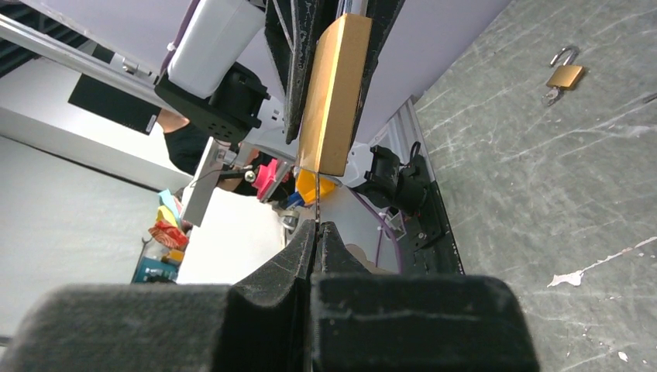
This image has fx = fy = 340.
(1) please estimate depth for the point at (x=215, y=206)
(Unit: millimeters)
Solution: About 3076 millimeters.
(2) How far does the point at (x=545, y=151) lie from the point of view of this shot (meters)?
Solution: About 0.453 meters.
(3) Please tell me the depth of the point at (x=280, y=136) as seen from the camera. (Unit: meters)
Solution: About 0.480 meters.
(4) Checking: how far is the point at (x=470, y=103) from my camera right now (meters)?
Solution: About 0.621 meters.
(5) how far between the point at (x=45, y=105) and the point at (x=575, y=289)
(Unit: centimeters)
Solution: About 393.8 centimeters.
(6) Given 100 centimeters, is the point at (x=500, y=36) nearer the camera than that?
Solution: Yes.
